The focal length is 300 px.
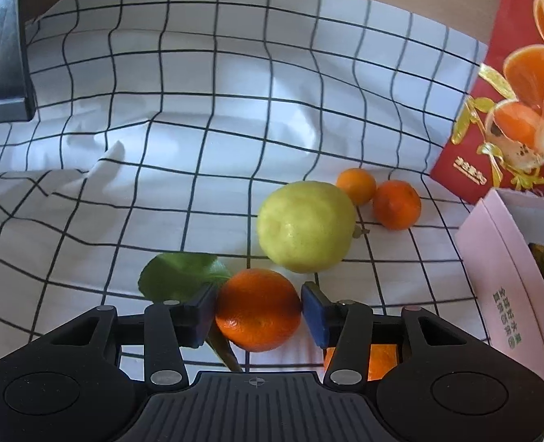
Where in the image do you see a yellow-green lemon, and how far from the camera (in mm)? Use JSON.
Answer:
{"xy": [305, 226], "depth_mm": 172}

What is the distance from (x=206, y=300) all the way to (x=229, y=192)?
0.138m

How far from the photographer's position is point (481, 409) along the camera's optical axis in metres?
0.043

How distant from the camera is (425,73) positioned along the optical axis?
0.889 feet

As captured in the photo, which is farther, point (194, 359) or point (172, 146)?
point (172, 146)

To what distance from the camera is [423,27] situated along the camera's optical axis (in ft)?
0.765

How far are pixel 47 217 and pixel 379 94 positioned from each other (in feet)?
1.060

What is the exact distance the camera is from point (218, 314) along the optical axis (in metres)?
0.135

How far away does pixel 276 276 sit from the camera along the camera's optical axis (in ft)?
0.471

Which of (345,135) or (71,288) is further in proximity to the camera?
(345,135)

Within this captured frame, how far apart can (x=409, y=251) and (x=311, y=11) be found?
0.231 m

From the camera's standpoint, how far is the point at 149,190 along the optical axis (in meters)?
0.228

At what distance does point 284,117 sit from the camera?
23.9cm

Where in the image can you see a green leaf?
[181, 275]

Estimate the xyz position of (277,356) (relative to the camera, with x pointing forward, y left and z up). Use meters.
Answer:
(0.166, -0.004, -0.079)

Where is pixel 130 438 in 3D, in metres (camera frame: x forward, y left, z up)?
(0.041, 0.025, -0.040)

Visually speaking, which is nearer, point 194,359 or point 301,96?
point 194,359

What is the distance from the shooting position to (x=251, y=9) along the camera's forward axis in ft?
0.758

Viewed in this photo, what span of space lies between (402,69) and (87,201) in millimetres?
325
